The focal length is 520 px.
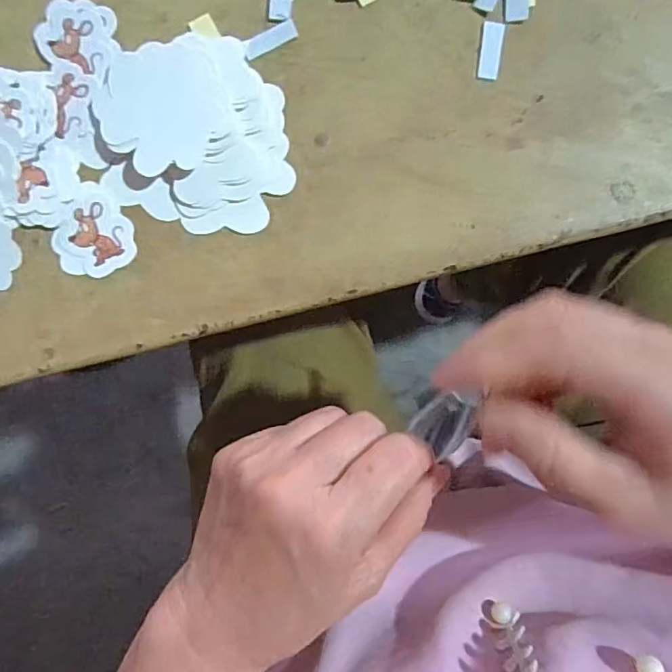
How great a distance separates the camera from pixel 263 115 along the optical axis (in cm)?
25.8

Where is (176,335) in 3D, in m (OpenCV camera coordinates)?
(-0.081, 0.000, 0.266)

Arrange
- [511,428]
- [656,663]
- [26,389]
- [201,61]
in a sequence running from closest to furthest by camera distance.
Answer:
[511,428] < [656,663] < [201,61] < [26,389]

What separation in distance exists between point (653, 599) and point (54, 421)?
1049 millimetres

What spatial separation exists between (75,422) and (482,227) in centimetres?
100.5

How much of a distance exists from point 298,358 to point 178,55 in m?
0.208

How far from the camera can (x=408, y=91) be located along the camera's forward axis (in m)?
0.264

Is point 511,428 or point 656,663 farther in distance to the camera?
point 656,663

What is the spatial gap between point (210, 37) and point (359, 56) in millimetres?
74

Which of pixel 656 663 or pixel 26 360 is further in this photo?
pixel 26 360

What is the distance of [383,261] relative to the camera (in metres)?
0.264

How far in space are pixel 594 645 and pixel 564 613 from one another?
0.021 meters

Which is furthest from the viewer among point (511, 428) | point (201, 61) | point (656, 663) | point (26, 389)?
point (26, 389)

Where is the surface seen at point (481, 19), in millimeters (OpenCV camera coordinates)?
(73, -159, 262)

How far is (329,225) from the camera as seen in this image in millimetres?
263

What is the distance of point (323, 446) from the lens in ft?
0.715

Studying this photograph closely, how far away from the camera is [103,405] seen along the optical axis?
1.060 metres

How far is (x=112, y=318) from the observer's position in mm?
266

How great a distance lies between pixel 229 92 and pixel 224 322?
0.367ft

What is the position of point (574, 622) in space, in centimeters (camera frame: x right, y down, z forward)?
(11.0, 13.3, 24.2)

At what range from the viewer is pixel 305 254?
10.42 inches

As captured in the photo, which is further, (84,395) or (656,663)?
(84,395)

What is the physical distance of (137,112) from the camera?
0.832 ft
